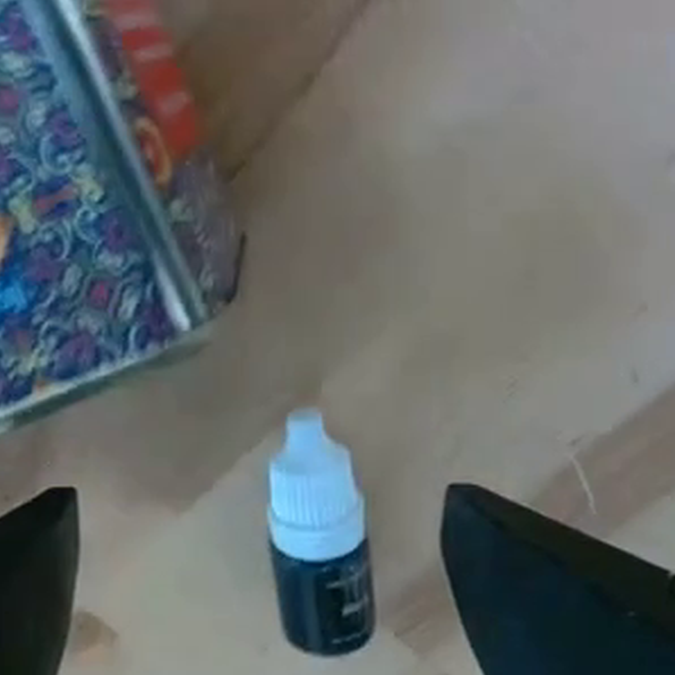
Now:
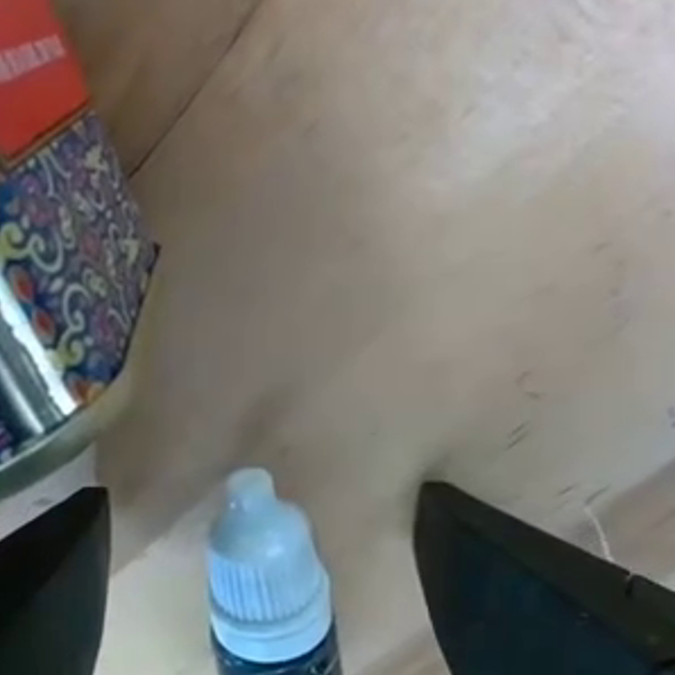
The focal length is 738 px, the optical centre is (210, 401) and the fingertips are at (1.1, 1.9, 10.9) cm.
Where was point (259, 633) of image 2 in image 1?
[307, 536]
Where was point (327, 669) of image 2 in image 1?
[360, 571]
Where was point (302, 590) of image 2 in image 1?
[343, 504]
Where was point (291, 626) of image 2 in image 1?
[333, 531]
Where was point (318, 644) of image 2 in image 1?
[353, 549]
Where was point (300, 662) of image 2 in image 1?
[339, 562]
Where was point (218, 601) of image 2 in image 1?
[276, 511]
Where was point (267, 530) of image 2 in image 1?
[317, 450]
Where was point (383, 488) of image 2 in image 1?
[406, 434]
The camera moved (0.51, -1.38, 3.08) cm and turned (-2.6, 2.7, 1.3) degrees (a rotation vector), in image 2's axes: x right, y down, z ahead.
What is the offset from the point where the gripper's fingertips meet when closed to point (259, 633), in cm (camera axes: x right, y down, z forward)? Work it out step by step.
In image 1: (307, 536)
Lens distortion: small
Without the rotation = (307, 536) rotated by (2.6, -2.7, -1.3) degrees = (274, 499)
Disparity in y = 499 - 633 = -134 px
Pixels from centre = 499 - 401 = 98 px
Depth = (focal length × move down - pixels from centre × move ahead) / disparity = (738 × (-1.38) - 98 × 3.08) / (-134) = (-1018.44 - 301.84) / (-134) = -1320.28 / (-134) = 9.9 cm
Right of the camera = (x - centre x) × depth / focal length = (259 - 210) × 9.9 / 738 = 0.7 cm
Down from the camera = (y - centre y) × depth / focal length = (633 - 401) × 9.9 / 738 = 3.1 cm
Offset = (right, down, depth) - fingertips = (0.7, 3.1, 9.9) - (1.1, 1.9, 10.9) = (-0.4, 1.2, -1.0) cm
Is that point where the fingertips would close? yes
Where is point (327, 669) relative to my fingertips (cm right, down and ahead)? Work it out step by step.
In image 1: (360, 571)
Lens distortion: small
Without the rotation = (360, 571) rotated by (2.6, -2.7, -1.3) degrees = (326, 532)
Disparity in y = 532 - 669 = -137 px
Pixels from centre = 532 - 401 = 131 px
Depth = (focal length × move down - pixels from centre × move ahead) / disparity = (738 × (-1.38) - 131 × 3.08) / (-137) = (-1018.44 - 403.48) / (-137) = -1421.92 / (-137) = 10.4 cm
Right of the camera = (x - centre x) × depth / focal length = (327 - 210) × 10.4 / 738 = 1.6 cm
Down from the camera = (y - centre y) × depth / focal length = (669 - 401) × 10.4 / 738 = 3.8 cm
Offset = (right, down, depth) - fingertips = (1.6, 3.8, 10.4) - (1.1, 1.9, 10.9) = (0.5, 1.9, -0.5) cm
Is that point where the fingertips would close? maybe
